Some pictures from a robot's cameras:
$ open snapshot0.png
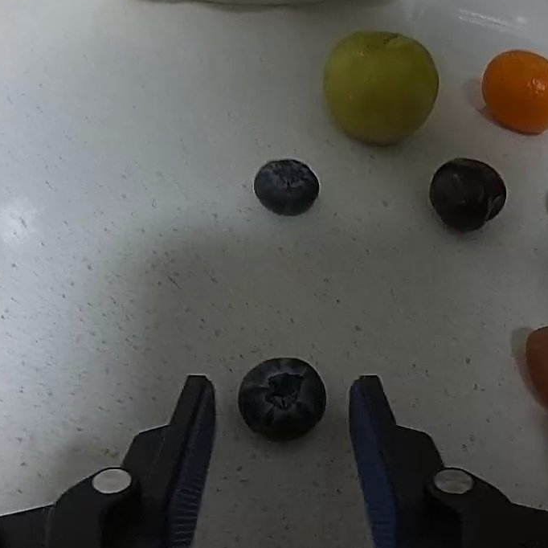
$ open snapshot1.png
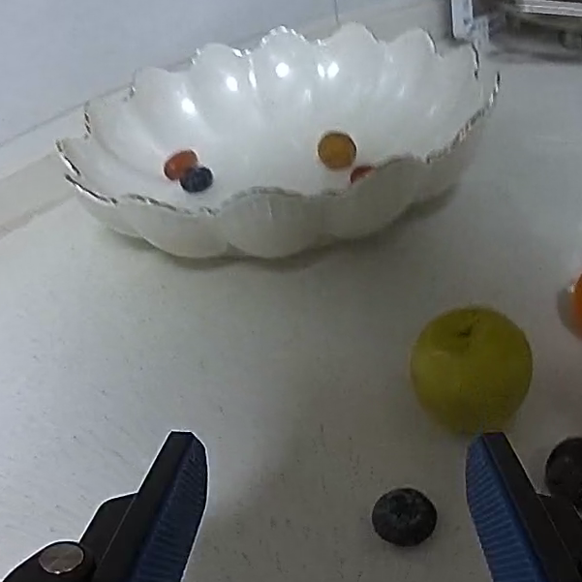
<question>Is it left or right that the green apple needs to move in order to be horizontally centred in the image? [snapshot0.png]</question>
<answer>Left.</answer>
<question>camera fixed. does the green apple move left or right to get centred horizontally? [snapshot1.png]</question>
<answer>Left.</answer>
